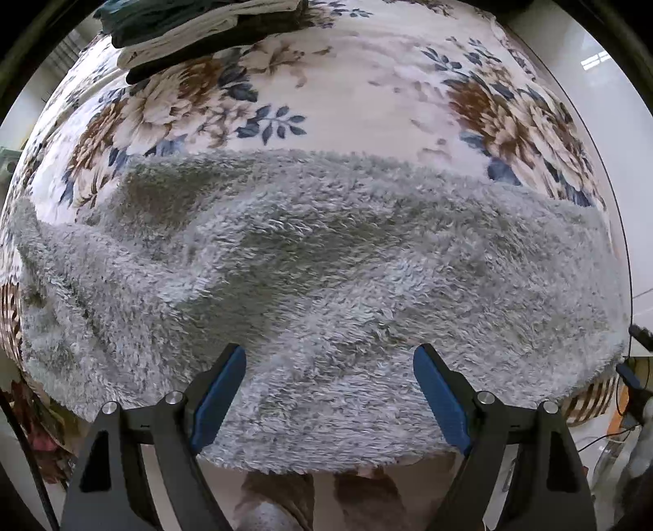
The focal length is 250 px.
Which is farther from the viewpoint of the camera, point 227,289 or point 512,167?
point 512,167

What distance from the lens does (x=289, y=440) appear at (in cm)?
13.6

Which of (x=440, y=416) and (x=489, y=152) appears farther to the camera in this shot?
(x=489, y=152)

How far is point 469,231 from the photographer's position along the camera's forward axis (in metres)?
0.163

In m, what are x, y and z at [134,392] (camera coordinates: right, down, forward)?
(-0.159, 0.097, 0.142)

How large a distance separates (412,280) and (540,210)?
197 mm

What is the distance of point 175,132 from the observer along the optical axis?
206 millimetres

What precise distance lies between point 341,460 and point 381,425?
0.037m

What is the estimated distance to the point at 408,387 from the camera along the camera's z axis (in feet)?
0.493

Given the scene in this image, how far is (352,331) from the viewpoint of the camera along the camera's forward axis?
0.155 m

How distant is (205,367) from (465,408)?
0.150 m

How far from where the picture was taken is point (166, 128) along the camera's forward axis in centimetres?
20.7

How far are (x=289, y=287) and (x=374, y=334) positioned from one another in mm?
62

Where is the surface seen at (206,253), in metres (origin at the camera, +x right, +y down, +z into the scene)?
(-0.078, -0.013, 0.147)

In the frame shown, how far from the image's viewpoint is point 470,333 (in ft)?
0.521

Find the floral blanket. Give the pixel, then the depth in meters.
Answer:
(367,102), 0.210 meters

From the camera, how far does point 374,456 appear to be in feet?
0.447

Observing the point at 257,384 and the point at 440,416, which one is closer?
the point at 440,416
